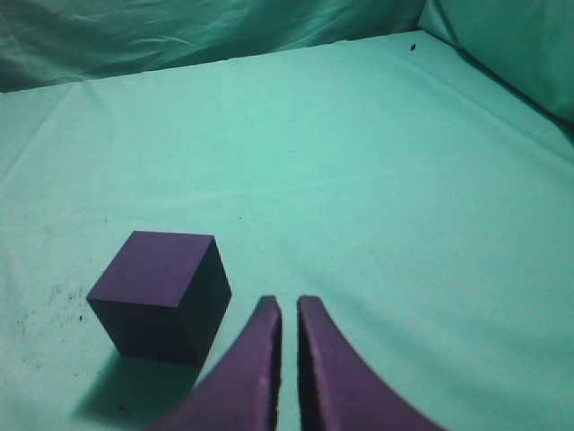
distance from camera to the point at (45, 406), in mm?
250 mm
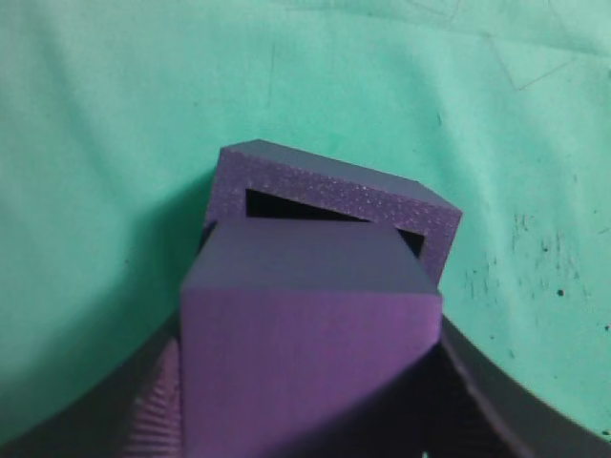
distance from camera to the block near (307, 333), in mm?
100 mm
